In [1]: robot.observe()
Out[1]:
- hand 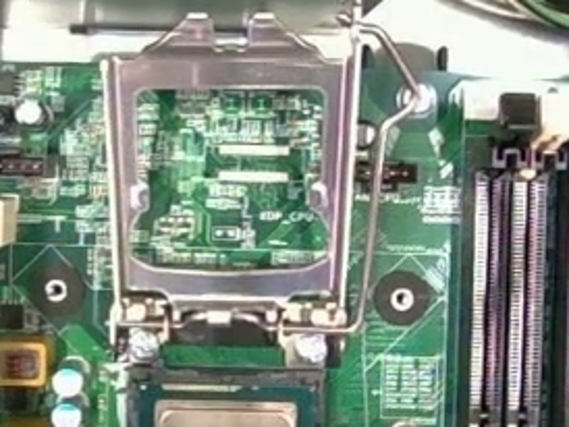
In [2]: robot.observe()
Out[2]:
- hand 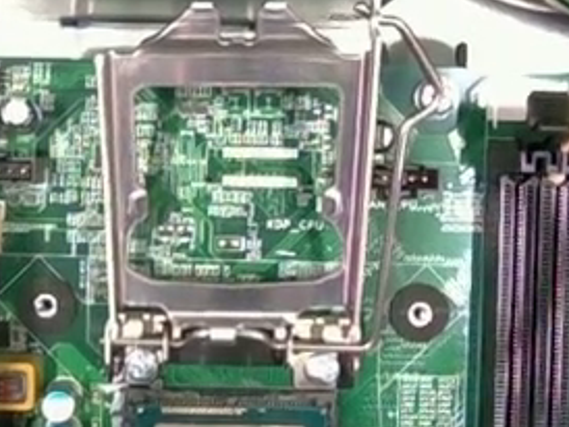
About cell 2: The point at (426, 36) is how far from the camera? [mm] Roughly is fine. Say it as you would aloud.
one hundred seventy-seven millimetres
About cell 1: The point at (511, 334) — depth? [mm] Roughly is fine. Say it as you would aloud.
one hundred eighty-three millimetres
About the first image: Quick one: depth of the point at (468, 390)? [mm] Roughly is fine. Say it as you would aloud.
one hundred eighty-four millimetres
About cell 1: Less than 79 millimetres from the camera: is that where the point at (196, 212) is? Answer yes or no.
no
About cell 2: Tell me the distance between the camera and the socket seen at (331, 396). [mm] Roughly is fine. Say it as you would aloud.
one hundred sixty-nine millimetres
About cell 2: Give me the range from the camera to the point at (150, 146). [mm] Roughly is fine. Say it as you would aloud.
one hundred sixty-three millimetres
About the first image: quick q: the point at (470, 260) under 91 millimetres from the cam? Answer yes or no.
no
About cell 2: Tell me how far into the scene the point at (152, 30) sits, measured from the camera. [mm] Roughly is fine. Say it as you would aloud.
one hundred sixty-six millimetres
